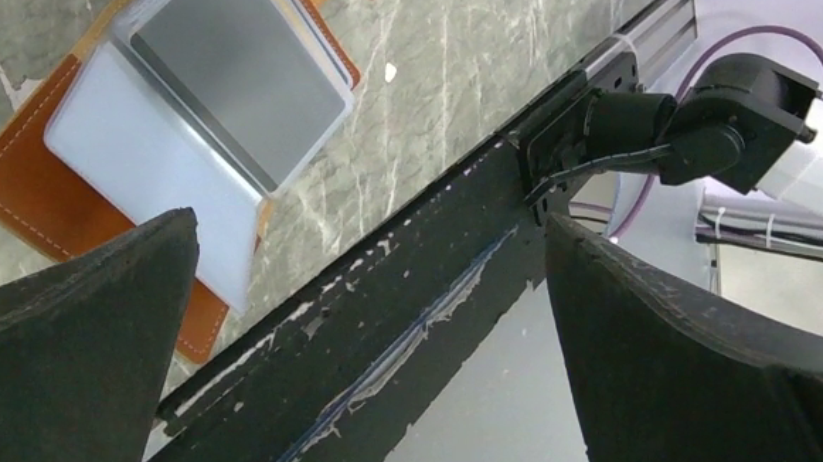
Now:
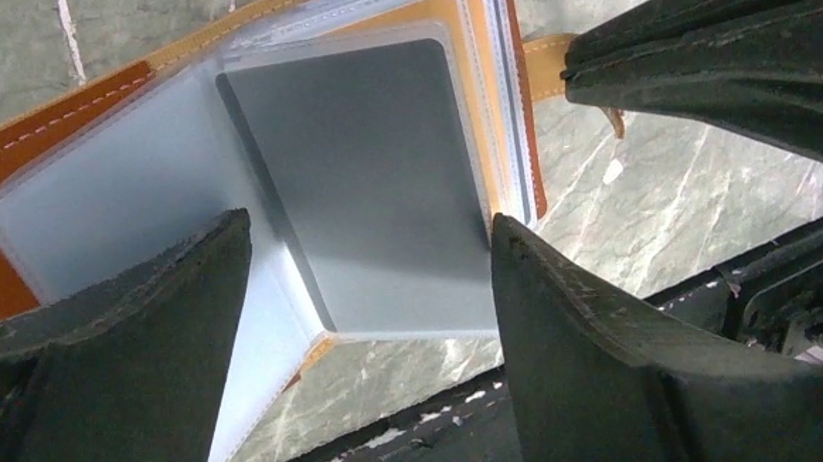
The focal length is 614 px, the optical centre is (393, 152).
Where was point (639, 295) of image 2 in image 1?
[447, 162]
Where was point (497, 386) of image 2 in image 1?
[370, 253]
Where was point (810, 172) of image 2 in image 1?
[533, 48]
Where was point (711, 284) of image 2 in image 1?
[498, 144]
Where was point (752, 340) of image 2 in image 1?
[543, 179]
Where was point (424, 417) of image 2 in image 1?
[324, 288]
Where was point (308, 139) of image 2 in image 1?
[169, 69]
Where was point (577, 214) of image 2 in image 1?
[376, 108]
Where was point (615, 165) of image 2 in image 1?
[389, 67]
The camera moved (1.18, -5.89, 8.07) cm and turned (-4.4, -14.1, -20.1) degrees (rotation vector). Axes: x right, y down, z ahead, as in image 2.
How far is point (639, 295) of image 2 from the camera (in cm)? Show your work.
Same point in image 1: (447, 162)
Lens distortion: small
With the camera's turn undone = (447, 162) rotated by (4.4, 14.1, 20.1) degrees = (604, 161)
Disparity in y = 161 - 295 = -134 px
Pixels from centre = 161 - 152 = 9 px
Depth = (focal length * move down - pixels from centre * move ahead) / disparity = (614 * (-5.89) - 9 * 8.07) / (-134) = (-3616.46 - 72.63) / (-134) = -3689.09 / (-134) = 27.5 cm
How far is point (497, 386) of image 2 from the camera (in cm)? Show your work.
Same point in image 1: (370, 253)
Lens distortion: small
With the camera's turn undone = (370, 253) rotated by (4.4, 14.1, 20.1) degrees = (494, 219)
Disparity in y = 219 - 386 = -167 px
Pixels from centre = 219 - 152 = 67 px
Depth = (focal length * move down - pixels from centre * move ahead) / disparity = (614 * (-5.89) - 67 * 8.07) / (-167) = (-3616.46 - 540.69) / (-167) = -4157.15 / (-167) = 24.9 cm
